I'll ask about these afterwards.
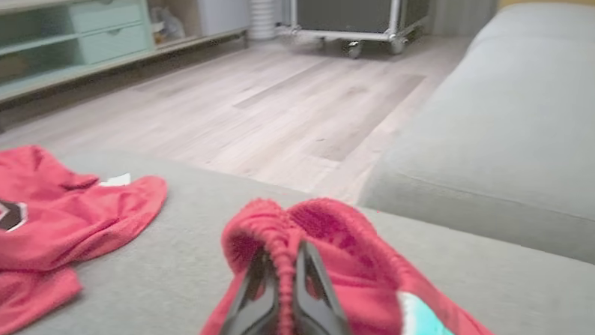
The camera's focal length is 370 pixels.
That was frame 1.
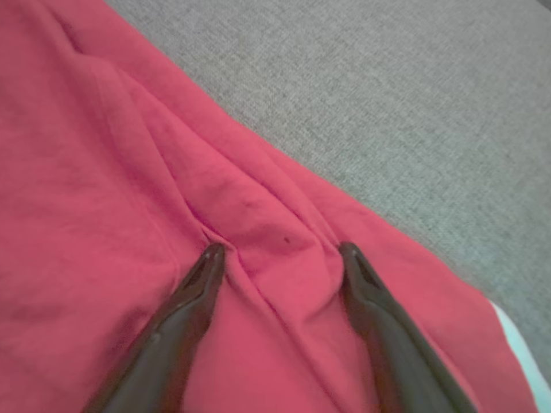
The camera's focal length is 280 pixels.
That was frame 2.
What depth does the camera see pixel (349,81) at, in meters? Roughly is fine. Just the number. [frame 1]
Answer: 2.2
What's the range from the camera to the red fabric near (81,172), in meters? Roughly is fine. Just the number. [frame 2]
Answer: 0.1
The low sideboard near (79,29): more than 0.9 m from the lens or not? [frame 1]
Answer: yep
